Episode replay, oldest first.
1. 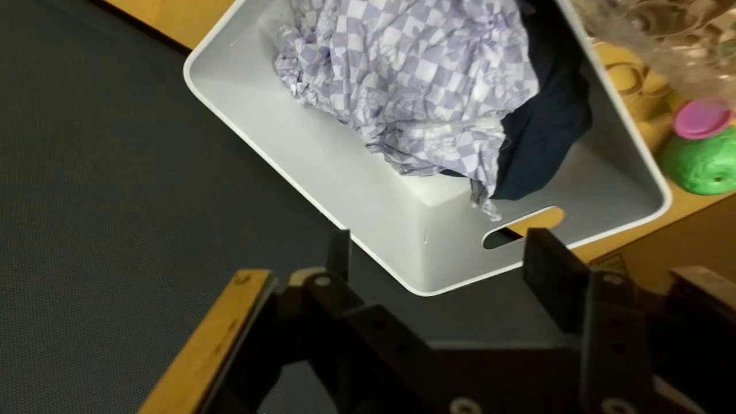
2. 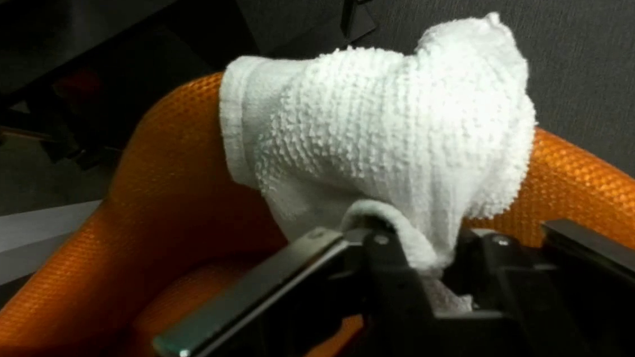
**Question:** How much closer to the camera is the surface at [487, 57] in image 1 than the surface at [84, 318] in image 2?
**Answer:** 0.085 metres.

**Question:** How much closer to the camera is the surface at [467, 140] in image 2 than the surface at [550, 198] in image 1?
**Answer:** 0.343 metres.

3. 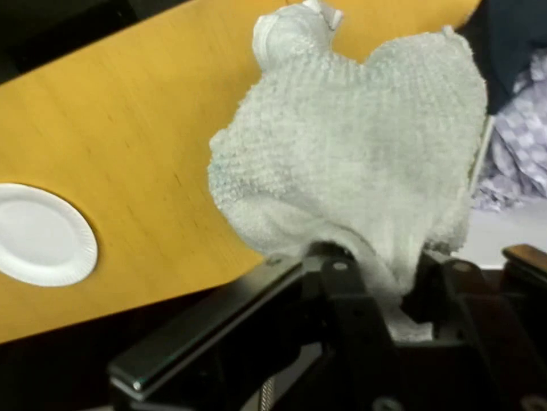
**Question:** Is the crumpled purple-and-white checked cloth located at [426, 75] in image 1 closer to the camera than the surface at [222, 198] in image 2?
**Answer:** No.

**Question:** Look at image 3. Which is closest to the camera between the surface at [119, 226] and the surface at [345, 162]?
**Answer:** The surface at [345, 162].

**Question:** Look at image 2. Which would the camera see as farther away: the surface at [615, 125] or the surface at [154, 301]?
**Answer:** The surface at [615, 125].

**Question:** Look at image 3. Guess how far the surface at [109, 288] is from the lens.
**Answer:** 0.814 metres.

